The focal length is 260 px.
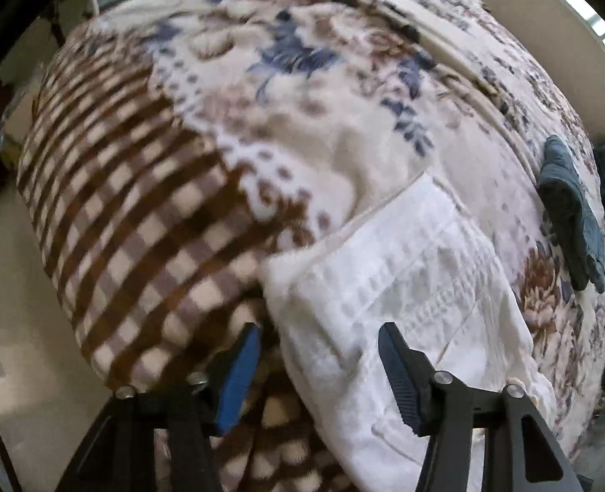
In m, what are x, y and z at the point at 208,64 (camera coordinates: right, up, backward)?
(-0.084, 0.157, -0.173)

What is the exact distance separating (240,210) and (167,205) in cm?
4.6

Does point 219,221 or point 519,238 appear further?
point 519,238

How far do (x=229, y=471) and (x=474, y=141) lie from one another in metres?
0.377

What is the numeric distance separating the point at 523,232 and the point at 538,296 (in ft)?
0.269

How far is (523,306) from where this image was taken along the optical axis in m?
0.198

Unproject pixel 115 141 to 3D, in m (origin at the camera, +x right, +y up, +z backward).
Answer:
(-0.134, 0.075, -0.138)

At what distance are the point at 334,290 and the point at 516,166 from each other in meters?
0.329

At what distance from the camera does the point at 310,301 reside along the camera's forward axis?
0.125m

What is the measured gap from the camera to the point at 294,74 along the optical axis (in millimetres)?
191

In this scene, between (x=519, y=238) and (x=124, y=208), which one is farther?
(x=519, y=238)

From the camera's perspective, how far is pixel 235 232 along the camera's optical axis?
0.146 m

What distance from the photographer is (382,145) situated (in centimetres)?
18.9

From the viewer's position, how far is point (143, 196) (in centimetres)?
13.7

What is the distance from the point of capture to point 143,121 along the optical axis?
5.70 inches

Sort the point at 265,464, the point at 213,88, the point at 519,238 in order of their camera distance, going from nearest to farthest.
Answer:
the point at 265,464 < the point at 213,88 < the point at 519,238

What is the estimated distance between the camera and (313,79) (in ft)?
0.637
